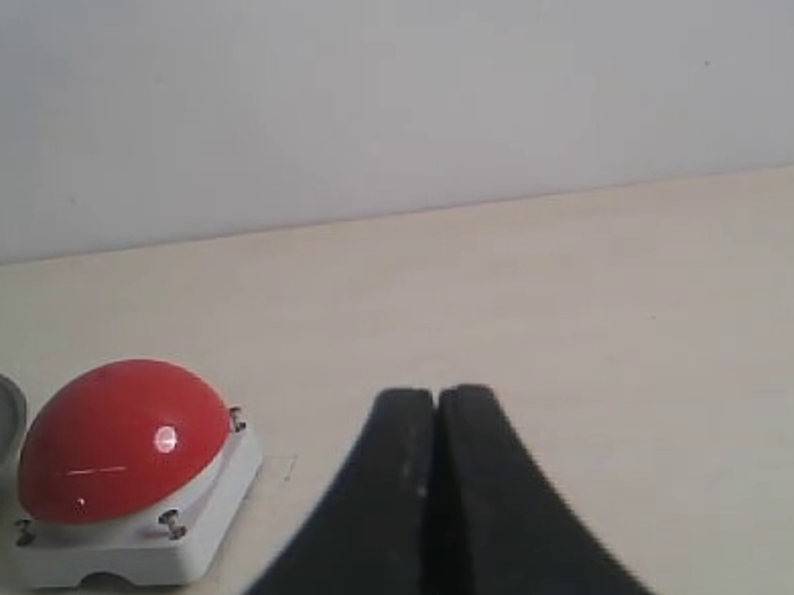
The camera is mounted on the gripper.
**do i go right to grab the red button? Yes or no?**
no

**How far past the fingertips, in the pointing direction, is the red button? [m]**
about 0.253 m

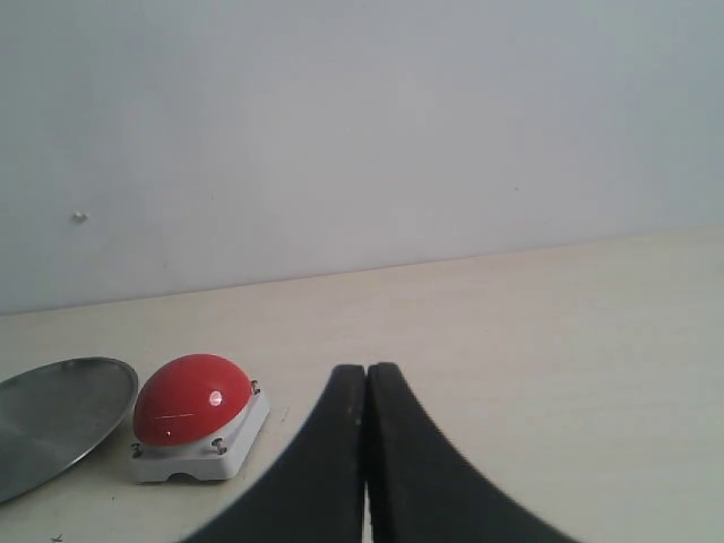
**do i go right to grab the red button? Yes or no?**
no

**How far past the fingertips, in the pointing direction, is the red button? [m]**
about 0.251 m

